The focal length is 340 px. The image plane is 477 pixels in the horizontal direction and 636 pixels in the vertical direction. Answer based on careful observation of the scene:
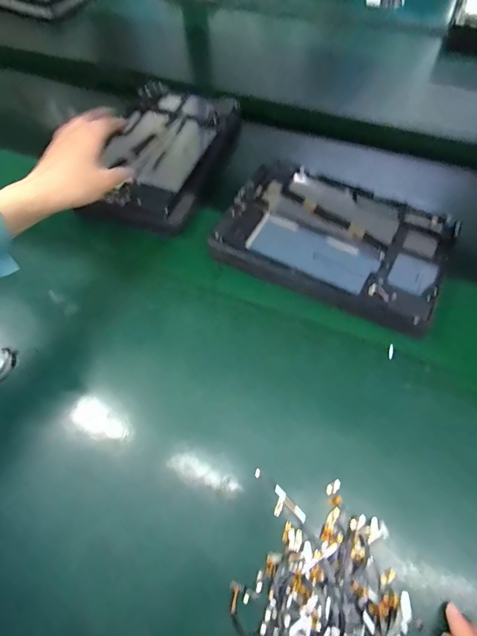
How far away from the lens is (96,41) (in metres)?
0.784

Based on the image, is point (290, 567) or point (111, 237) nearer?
point (290, 567)

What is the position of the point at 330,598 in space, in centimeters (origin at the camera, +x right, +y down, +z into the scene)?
(6.6, 20.0, 24.0)

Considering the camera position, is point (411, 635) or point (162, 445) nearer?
point (411, 635)

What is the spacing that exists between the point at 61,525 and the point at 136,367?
0.555 feet

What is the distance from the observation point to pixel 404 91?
0.809m

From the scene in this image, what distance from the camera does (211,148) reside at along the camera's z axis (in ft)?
1.467

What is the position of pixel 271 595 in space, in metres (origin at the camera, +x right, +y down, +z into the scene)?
(0.024, 0.201, 0.243)

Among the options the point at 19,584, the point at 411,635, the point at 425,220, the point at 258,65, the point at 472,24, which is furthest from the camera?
the point at 258,65

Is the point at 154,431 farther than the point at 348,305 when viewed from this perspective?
Yes

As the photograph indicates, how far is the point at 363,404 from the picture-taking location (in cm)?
32.2

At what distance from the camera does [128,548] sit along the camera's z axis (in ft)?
1.104

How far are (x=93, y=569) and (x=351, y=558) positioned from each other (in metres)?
0.244

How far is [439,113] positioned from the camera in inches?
31.11

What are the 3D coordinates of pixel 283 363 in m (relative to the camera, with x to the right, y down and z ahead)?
(0.048, 0.048, 0.357)

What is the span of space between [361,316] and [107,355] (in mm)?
277

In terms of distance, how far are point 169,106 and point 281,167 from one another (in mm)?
217

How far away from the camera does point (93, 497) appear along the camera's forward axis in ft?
1.150

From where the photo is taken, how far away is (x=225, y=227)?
37.7 cm

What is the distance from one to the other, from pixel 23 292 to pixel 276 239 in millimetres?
290

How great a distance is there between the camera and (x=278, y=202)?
0.399 metres

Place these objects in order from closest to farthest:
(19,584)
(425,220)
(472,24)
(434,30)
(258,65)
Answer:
(19,584), (425,220), (472,24), (434,30), (258,65)

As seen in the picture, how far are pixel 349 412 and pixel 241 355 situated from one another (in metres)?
0.127
